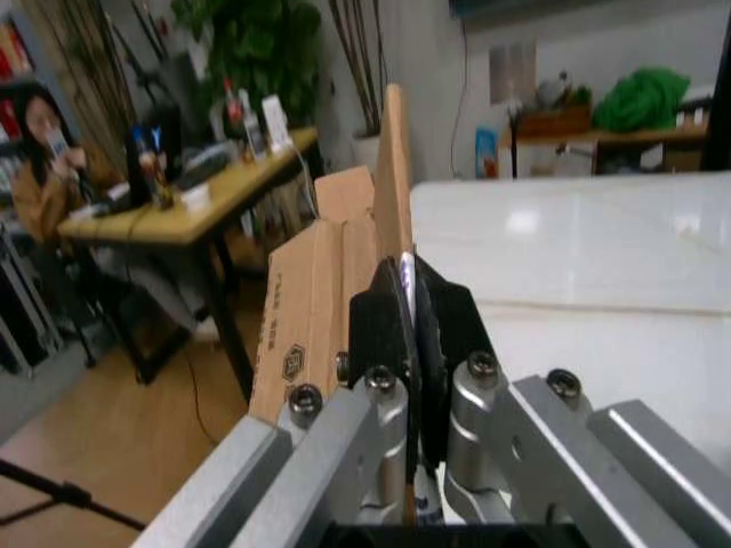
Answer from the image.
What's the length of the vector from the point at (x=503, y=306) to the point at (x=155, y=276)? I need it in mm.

Somewhere around 1875 mm.

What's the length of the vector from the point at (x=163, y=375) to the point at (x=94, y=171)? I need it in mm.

Somewhere around 900 mm.

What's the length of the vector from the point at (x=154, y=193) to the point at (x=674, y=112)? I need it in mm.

Somewhere around 2199 mm.

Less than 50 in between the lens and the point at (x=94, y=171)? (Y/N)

N

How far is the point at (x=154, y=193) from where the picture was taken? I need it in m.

That's 1.358 m.

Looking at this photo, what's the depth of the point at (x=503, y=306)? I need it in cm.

The depth is 52.9 cm.

